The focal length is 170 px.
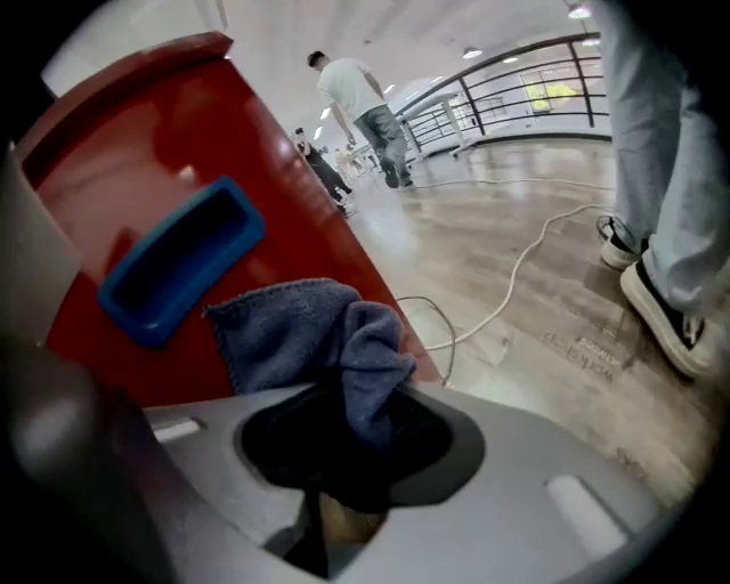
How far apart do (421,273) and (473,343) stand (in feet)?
1.074

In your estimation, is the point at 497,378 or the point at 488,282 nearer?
the point at 497,378

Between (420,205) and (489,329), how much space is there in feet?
3.281

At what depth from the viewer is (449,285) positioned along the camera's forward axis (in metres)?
0.505

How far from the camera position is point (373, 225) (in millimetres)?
1280

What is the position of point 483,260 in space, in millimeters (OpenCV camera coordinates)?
(380, -94, 493)

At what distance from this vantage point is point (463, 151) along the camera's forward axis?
5.758 ft

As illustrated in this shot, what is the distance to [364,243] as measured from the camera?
1110 millimetres

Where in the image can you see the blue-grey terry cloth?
(307,337)

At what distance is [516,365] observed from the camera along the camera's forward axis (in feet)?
0.878

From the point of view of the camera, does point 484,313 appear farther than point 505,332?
Yes

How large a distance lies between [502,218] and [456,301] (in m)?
0.463

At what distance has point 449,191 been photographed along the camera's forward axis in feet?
3.360

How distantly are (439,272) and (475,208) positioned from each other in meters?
0.476

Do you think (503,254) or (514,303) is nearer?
(514,303)

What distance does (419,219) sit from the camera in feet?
3.104

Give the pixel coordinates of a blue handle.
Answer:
(184,261)

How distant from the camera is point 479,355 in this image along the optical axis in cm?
32.7

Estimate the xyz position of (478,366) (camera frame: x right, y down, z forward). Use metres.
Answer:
(0.241, 0.166, 0.313)
